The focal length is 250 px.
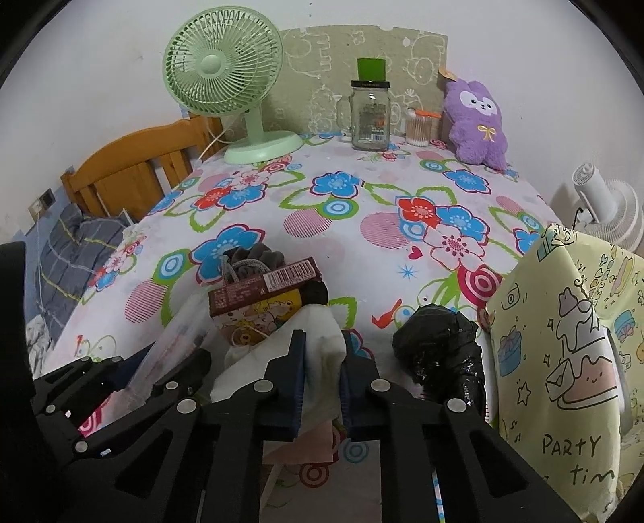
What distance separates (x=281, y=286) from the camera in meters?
0.143

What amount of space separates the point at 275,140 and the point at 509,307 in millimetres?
497

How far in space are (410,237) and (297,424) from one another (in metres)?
0.221

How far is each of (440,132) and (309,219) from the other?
0.453 meters

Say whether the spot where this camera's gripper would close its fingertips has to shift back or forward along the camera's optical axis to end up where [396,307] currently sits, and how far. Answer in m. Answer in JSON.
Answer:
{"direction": "forward", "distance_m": 0.060}

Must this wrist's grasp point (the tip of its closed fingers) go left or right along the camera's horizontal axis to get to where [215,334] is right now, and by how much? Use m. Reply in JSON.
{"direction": "left", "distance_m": 0.068}

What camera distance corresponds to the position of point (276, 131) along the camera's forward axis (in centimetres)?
51.1

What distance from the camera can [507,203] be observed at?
289 millimetres

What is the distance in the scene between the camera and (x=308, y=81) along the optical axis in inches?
17.53

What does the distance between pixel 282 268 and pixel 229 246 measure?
0.434 feet

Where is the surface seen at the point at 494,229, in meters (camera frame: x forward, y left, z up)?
(0.247, -0.214, 0.057)

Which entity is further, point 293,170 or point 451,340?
point 293,170

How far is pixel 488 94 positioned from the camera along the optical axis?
0.340m

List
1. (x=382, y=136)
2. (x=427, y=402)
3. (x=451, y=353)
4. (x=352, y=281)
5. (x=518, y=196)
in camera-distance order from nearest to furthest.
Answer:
(x=427, y=402)
(x=451, y=353)
(x=352, y=281)
(x=518, y=196)
(x=382, y=136)

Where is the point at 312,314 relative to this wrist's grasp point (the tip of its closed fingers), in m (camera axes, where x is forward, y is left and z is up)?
(0.004, 0.005, 0.016)

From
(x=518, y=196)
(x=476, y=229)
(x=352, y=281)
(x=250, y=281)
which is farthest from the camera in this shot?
(x=518, y=196)

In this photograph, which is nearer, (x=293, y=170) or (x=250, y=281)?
(x=250, y=281)

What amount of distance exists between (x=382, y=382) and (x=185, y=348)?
116 mm

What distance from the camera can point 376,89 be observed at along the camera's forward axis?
336 mm

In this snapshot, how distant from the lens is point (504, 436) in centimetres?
9.5

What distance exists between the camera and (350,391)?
0.078 meters

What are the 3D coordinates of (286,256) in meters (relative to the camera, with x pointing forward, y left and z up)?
(0.239, 0.033, 0.019)

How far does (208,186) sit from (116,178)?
64.6cm

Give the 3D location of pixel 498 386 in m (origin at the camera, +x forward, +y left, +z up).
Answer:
(0.124, -0.121, -0.075)

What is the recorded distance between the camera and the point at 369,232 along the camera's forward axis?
254 mm

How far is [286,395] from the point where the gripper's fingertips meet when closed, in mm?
54

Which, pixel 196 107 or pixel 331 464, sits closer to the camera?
pixel 331 464
